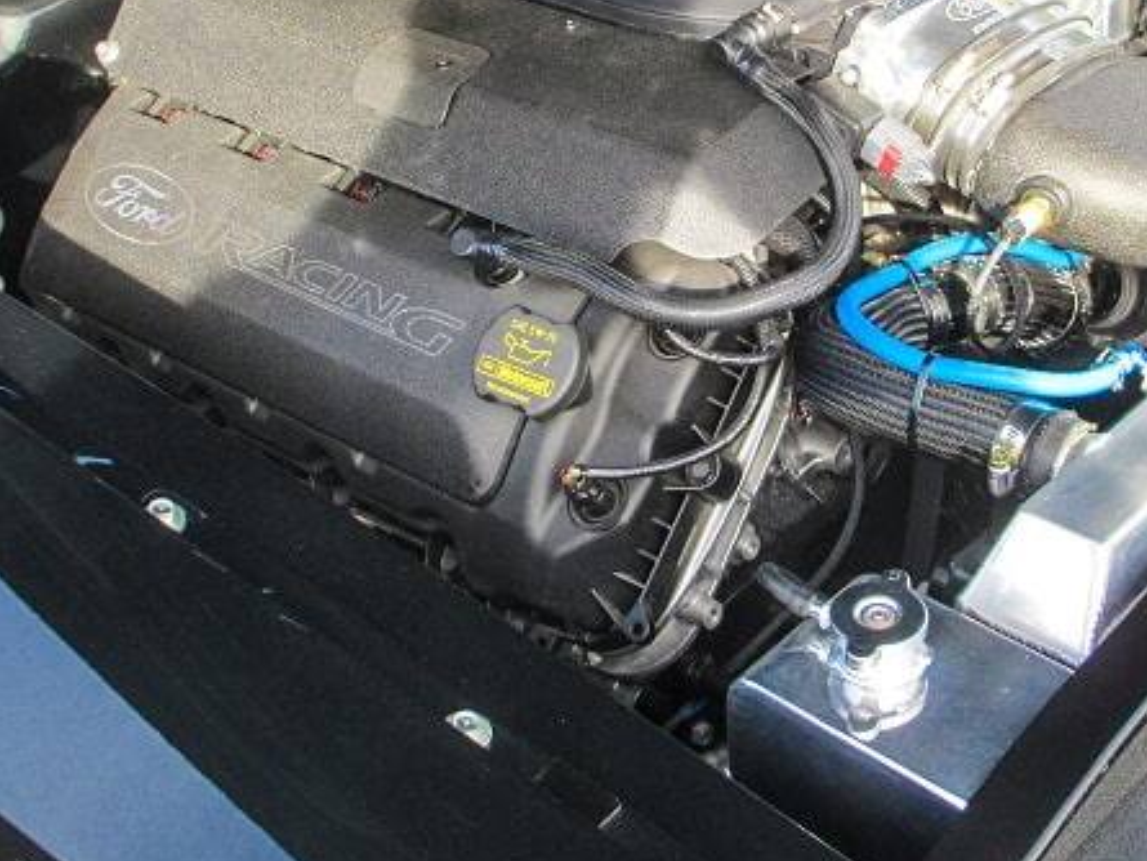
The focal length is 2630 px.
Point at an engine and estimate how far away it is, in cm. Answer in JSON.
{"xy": [684, 176], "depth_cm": 184.5}
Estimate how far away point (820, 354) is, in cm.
196.2
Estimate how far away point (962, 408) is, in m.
1.885
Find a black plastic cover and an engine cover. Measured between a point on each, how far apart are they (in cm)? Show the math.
Black plastic cover: pixel (467, 96), depth ~ 193.3 cm
Engine cover: pixel (369, 349), depth ~ 191.7 cm
Gap in the image plane ~ 19.7 cm
Depth gap = 193.3 - 191.7 = 1.6 cm
Straight-line distance = sqrt(gap in the image plane**2 + depth gap**2) = sqrt(19.7**2 + 1.6**2) = 19.8 cm
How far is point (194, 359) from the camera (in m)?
2.018
